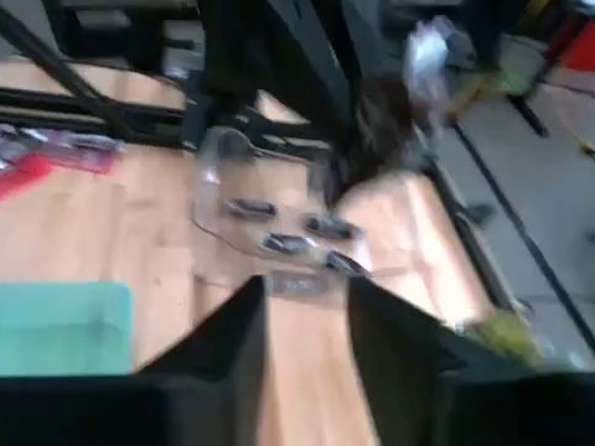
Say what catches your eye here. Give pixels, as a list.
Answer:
- clear tub (260, 212)

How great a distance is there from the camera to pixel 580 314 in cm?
186.0

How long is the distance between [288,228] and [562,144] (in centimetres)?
308.3

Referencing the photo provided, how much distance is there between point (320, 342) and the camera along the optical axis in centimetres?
46.1

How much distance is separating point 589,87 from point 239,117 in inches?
165.19

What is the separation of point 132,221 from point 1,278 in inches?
5.90

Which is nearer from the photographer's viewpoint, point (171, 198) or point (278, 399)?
point (278, 399)

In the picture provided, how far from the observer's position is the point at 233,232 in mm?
522

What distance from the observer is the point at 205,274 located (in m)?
0.47

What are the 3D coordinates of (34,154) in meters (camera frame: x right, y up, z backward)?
(-0.347, 0.091, -0.507)

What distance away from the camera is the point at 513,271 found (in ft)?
6.28

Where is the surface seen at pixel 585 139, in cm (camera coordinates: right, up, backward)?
(213.4, 62.1, -308.6)

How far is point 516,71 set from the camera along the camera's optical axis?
10.935 feet

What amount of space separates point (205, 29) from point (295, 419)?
0.37 metres

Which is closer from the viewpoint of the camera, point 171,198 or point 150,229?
point 150,229

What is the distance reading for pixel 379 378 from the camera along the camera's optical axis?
0.271 feet

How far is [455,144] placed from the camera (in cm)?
254.0

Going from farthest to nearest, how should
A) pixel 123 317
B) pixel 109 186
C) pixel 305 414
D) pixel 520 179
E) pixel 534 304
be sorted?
pixel 520 179 → pixel 534 304 → pixel 109 186 → pixel 305 414 → pixel 123 317
